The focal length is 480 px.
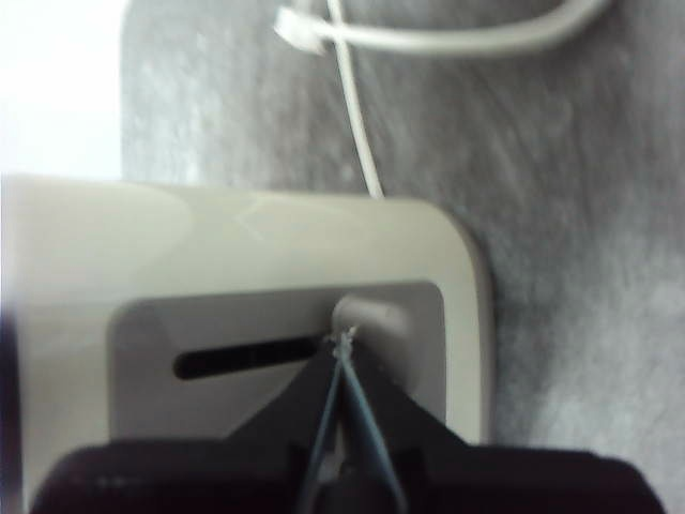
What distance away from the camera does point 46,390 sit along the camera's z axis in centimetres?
10.3

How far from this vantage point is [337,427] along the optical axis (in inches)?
4.53

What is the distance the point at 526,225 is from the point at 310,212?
0.087m

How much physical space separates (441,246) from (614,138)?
6.7cm

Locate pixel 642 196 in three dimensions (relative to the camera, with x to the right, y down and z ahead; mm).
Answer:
(92, -19, 154)

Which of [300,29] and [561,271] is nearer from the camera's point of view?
[561,271]

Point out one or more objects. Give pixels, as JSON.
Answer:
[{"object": "white cable", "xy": [450, 36]}]

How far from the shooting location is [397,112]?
0.241m

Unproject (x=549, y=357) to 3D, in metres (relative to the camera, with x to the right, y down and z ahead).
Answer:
(0.075, 0.038, 0.182)

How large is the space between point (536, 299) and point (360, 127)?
136 millimetres

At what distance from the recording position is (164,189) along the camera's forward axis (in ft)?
0.446

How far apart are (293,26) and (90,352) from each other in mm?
271

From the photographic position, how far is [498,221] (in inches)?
7.77

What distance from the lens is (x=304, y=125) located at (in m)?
0.314

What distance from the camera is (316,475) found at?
0.084m

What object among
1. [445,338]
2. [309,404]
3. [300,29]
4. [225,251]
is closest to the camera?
[309,404]

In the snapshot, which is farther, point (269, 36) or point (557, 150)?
point (269, 36)

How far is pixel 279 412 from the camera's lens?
0.089m
